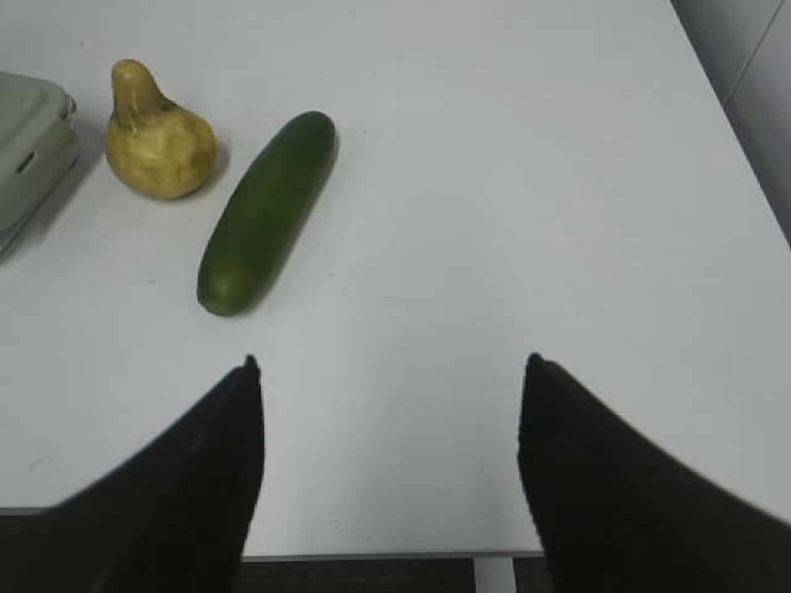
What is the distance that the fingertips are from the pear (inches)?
13.4
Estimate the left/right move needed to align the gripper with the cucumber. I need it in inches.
2.9 to the left
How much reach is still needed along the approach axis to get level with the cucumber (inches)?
11.1
